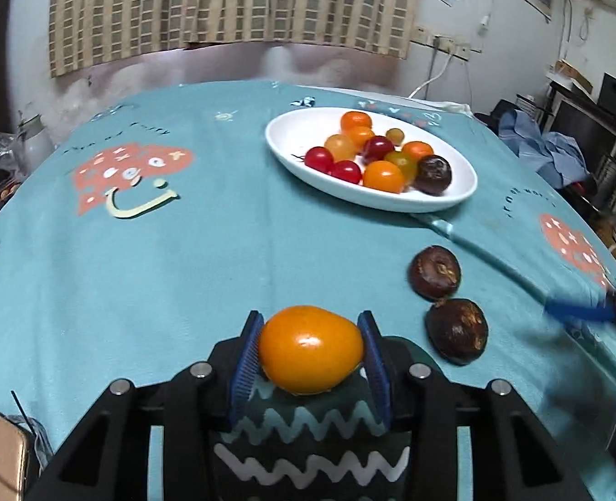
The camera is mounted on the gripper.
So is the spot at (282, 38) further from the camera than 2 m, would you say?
No.

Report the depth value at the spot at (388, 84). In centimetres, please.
104.3 cm.

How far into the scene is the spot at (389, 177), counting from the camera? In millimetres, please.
239 mm.

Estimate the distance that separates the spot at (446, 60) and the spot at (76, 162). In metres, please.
1.405 m.

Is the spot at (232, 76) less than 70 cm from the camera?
No.

